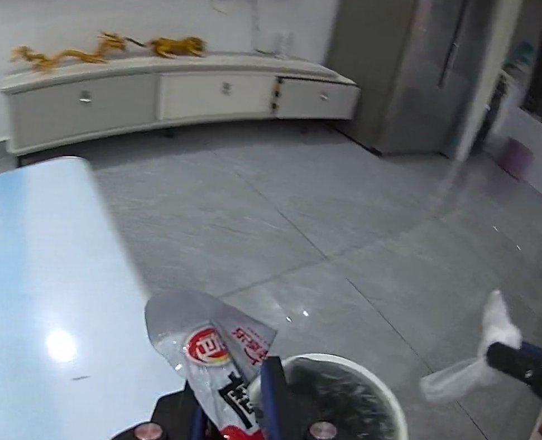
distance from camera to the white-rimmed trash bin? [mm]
443 mm
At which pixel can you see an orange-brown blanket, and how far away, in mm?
Not in view
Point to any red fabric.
No red fabric in this image
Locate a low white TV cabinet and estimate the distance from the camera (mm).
(174, 96), 1367 mm
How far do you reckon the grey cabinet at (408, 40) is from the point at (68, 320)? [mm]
1958 mm
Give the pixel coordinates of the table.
(17, 303)
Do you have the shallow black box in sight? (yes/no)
No
